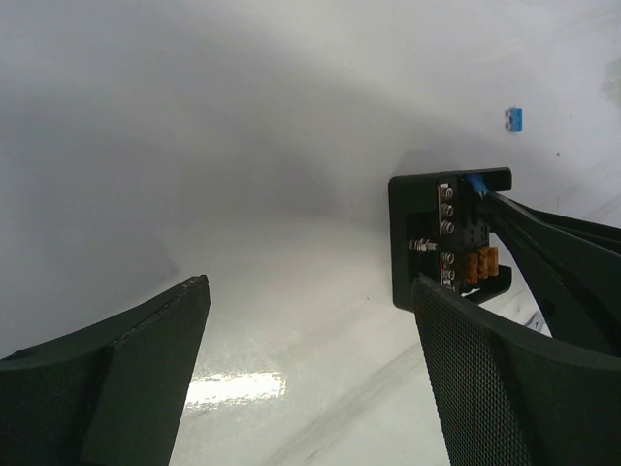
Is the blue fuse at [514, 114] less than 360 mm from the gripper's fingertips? Yes
